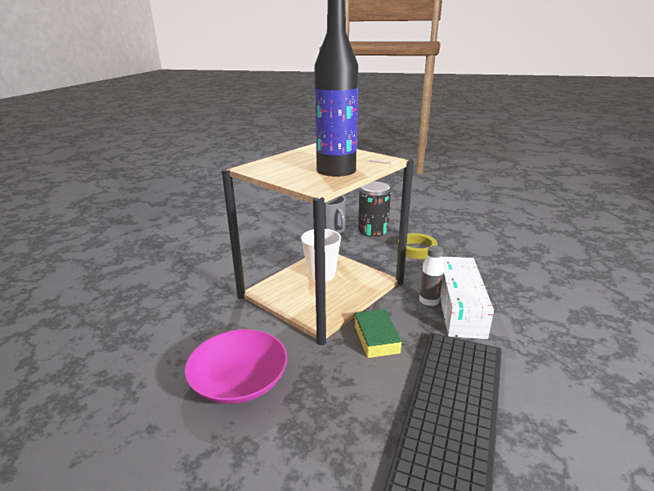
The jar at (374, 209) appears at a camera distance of 47.0 inches.
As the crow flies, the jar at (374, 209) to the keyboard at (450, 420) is 25.7 inches.
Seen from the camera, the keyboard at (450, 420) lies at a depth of 25.8 inches.
